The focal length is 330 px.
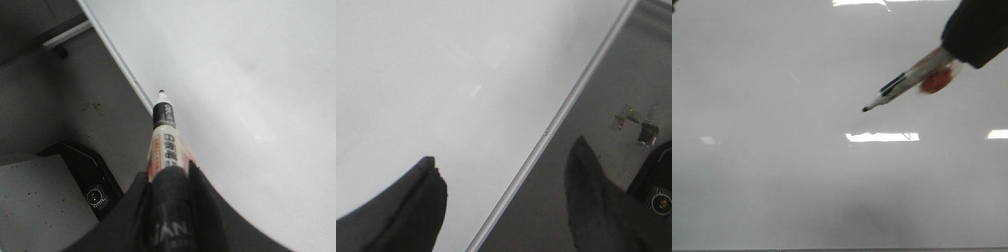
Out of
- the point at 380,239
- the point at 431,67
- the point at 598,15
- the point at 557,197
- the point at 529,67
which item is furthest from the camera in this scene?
the point at 557,197

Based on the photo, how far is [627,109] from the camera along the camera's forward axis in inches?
43.93

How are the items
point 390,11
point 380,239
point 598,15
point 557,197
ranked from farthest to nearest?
point 557,197 > point 598,15 > point 390,11 > point 380,239

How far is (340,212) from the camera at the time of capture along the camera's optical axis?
1.031 ft

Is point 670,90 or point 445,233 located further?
point 670,90

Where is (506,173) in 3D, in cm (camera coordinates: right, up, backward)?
(0.3, -6.1, -42.9)

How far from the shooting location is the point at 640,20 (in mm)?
1168

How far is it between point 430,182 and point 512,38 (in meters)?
0.282

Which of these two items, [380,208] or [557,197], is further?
[557,197]

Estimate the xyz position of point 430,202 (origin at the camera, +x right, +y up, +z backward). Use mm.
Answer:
(-23, -24, -107)

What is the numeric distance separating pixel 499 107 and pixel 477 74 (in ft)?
0.173

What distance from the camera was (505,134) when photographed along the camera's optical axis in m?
0.404

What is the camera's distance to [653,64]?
1130 mm

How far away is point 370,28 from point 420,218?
22.3 centimetres

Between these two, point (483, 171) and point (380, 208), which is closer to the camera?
point (380, 208)

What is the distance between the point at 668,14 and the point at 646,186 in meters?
0.619

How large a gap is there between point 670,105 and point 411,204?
3.794 feet

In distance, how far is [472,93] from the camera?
35.5 centimetres

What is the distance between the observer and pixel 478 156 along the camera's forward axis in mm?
390

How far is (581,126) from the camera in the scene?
3.711ft

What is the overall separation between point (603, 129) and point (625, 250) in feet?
3.564

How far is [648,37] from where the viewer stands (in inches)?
45.32

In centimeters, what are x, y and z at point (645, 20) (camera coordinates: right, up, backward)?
(50.0, 37.2, -116.4)
